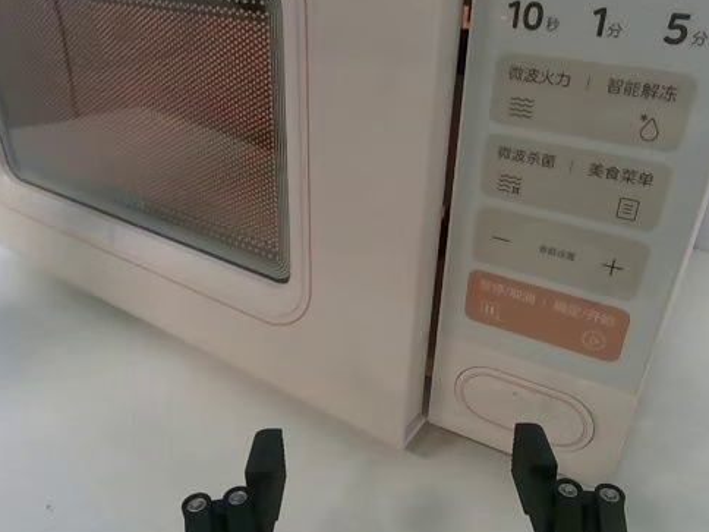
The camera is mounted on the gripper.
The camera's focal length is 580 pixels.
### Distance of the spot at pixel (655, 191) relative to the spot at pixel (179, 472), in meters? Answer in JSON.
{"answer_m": 0.224}

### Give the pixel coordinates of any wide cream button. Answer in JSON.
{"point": [514, 403]}

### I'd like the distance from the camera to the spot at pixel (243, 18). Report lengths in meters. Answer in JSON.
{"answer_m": 0.220}

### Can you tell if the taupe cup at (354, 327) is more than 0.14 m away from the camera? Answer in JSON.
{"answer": null}

